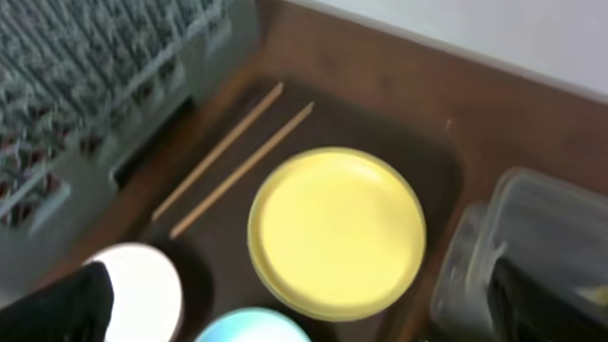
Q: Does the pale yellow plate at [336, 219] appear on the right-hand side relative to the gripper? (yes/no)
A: yes
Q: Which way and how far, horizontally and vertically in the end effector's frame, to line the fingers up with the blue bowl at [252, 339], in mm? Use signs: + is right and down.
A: (-38, 229)
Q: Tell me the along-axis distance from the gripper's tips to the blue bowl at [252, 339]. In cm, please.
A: 17.6
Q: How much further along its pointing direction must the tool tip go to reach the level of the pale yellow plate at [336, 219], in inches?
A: 11.3
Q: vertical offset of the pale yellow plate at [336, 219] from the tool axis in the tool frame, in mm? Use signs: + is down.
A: 173
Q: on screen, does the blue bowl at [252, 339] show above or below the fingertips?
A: below
